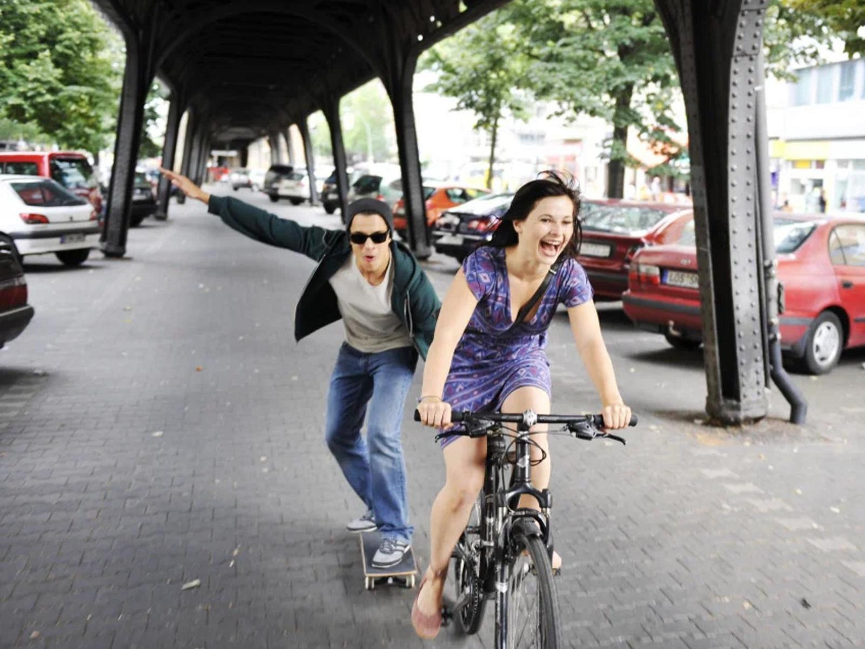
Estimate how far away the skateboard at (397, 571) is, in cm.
439.8
